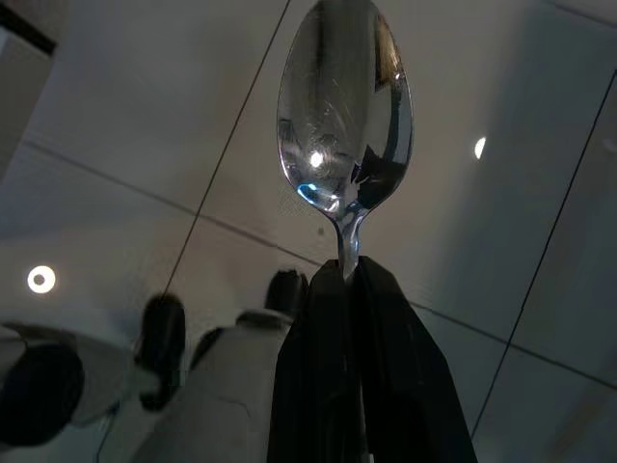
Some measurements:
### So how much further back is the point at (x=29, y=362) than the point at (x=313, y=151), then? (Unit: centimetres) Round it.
Roughly 24 cm.

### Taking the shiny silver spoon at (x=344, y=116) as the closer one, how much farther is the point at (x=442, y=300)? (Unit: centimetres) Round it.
Roughly 53 cm.

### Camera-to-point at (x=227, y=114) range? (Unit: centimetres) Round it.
Roughly 69 cm.

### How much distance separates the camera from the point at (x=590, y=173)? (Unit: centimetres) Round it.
Roughly 65 cm.

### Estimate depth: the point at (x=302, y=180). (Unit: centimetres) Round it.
Roughly 12 cm.

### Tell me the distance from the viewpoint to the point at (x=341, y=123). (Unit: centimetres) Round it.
Roughly 11 cm.

